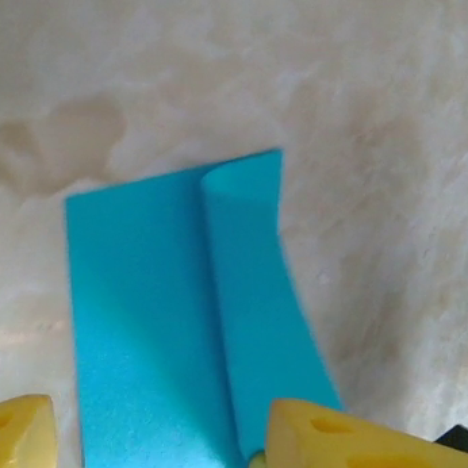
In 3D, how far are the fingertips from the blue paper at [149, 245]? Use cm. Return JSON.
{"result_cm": 8.9}
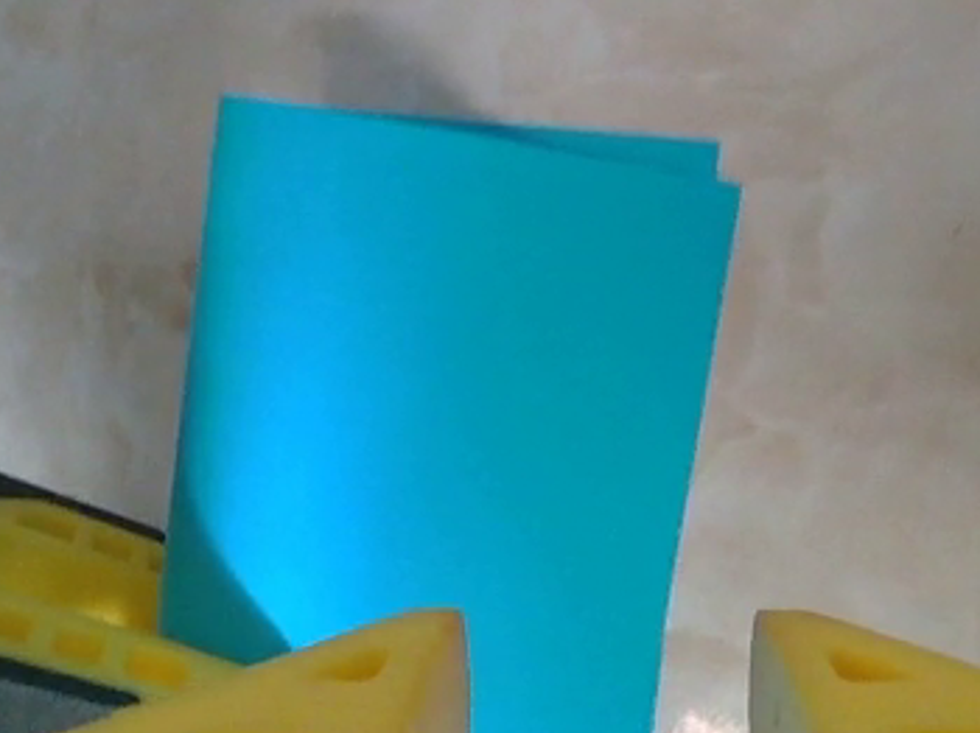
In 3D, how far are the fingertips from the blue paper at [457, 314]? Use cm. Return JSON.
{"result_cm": 7.8}
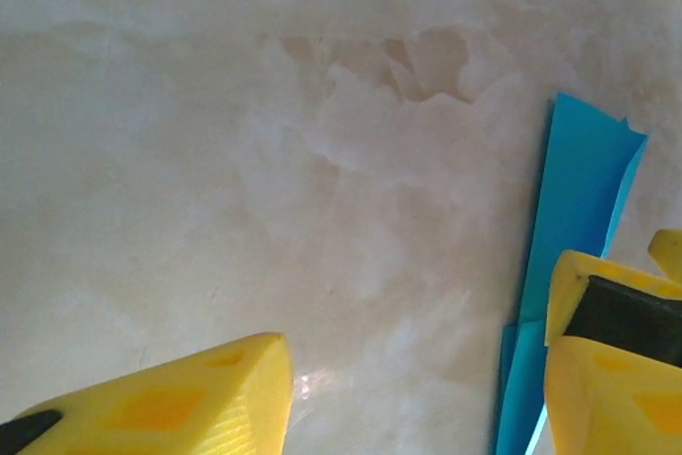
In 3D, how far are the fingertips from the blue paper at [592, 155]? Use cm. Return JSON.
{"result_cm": 18.0}
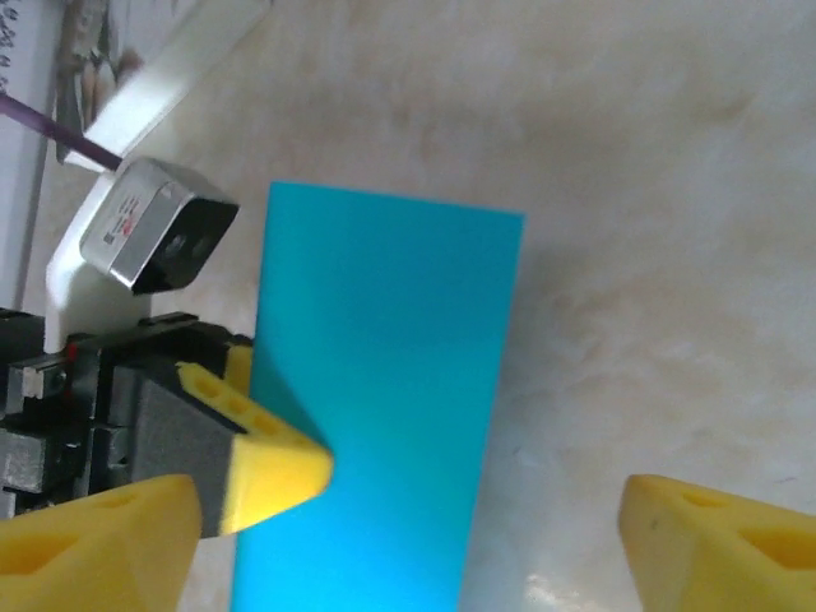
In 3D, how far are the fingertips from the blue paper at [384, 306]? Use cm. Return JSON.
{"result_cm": 7.9}
